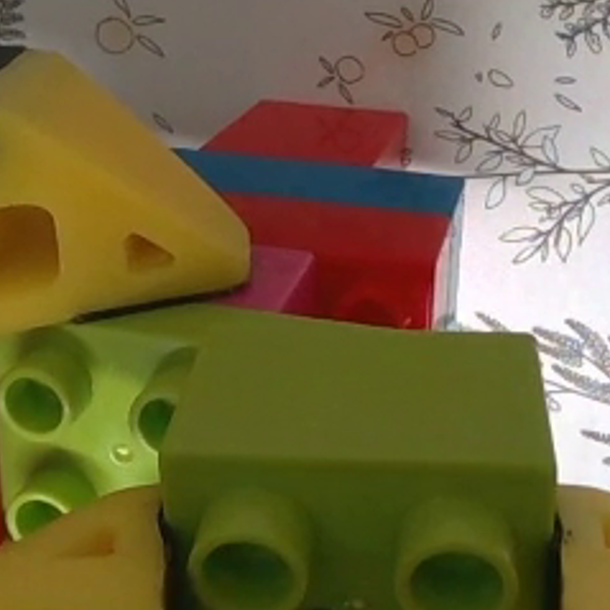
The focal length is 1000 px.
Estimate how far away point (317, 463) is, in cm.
7.8
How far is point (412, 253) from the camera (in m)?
0.136
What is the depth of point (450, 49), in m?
0.201
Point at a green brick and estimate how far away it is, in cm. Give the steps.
Pixel: (358, 473)
Opposite edges: (174, 531), (549, 555)
Apparent size = √((549 - 174)² + (555 - 531)²) = 376 px
Real size ≈ 3.0 cm
Depth = focal length · real size / apparent size = 1000 · 3.0 / 376 = 8.0 cm
